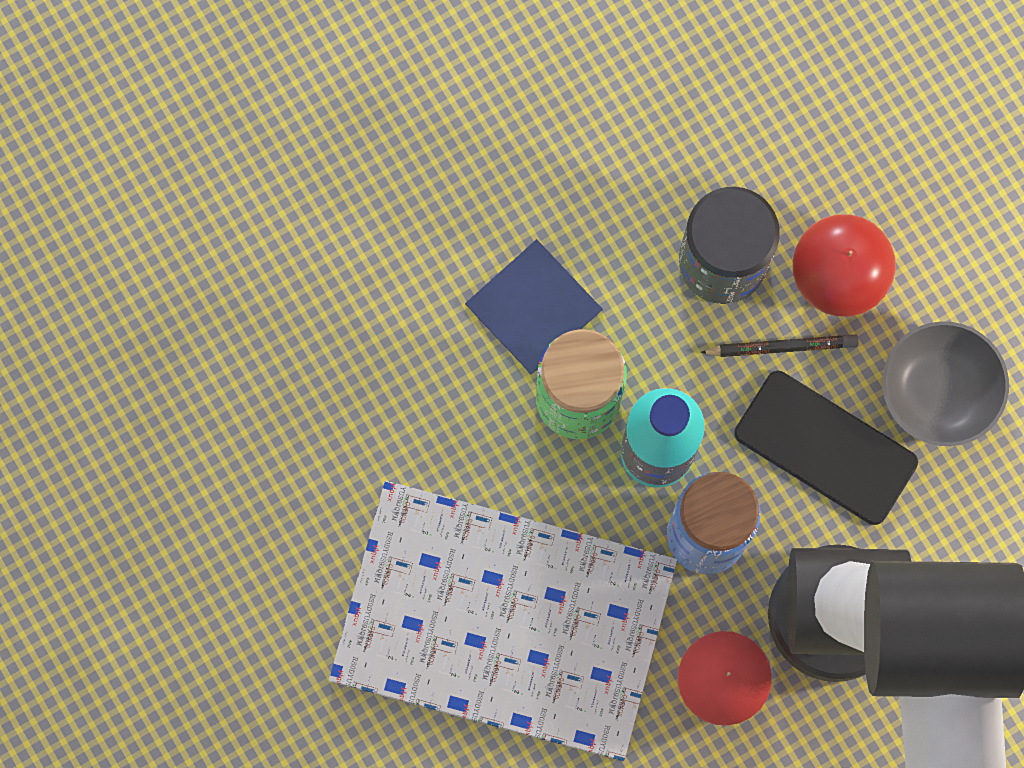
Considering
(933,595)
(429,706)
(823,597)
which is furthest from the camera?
(429,706)

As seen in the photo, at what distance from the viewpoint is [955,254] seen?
246.9 centimetres

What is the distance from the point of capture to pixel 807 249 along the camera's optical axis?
2.404m

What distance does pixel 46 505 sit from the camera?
2.427 metres

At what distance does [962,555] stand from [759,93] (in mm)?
420

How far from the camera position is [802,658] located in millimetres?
2373

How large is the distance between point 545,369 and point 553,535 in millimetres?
162

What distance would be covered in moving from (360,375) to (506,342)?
0.123m

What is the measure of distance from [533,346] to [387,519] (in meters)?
0.188

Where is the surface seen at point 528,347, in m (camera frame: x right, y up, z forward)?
(0.014, 0.030, 2.448)

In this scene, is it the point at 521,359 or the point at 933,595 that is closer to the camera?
the point at 933,595

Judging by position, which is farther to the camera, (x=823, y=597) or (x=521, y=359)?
(x=521, y=359)

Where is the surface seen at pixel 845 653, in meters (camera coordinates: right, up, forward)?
(0.257, -0.208, 2.300)

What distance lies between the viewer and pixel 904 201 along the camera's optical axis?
247.7 centimetres

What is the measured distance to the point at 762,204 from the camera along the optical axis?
236.2 centimetres

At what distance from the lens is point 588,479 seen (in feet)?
7.983

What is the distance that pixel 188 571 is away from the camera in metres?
2.418

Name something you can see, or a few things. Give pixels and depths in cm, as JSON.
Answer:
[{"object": "phone", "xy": [826, 447], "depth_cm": 243.1}, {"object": "jar", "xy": [580, 384], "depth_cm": 231.6}]
